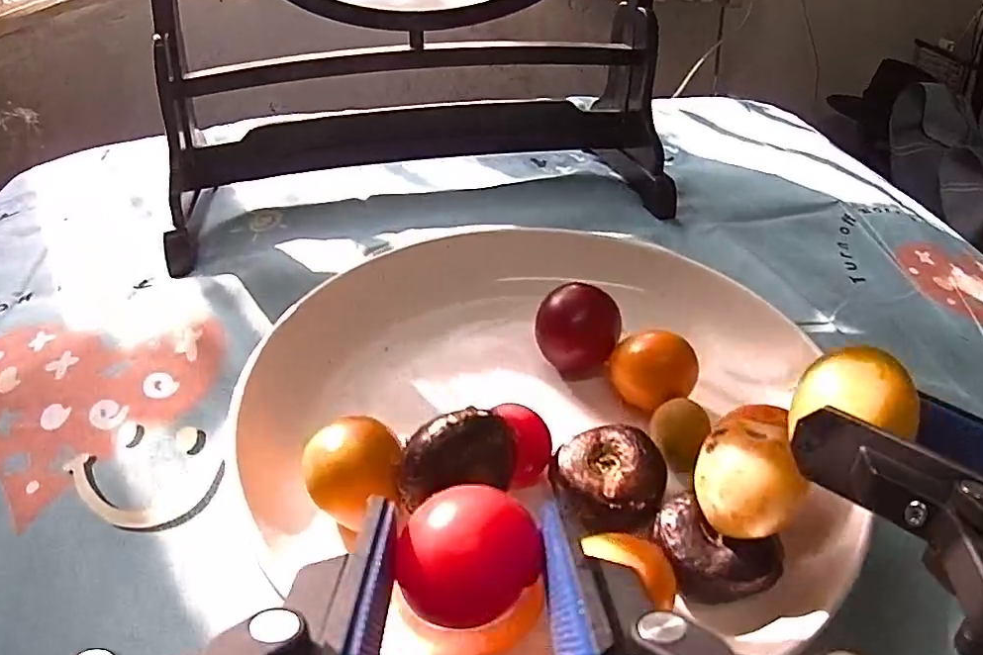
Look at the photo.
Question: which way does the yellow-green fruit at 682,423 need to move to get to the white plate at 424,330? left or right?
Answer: left

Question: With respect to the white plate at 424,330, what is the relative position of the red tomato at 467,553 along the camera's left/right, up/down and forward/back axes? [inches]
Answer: right 0.8 / down 1.9 / back 7.5

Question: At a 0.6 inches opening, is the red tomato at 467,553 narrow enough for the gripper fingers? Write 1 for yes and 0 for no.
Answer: 0

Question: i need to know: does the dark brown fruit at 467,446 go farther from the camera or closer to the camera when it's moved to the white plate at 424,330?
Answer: farther

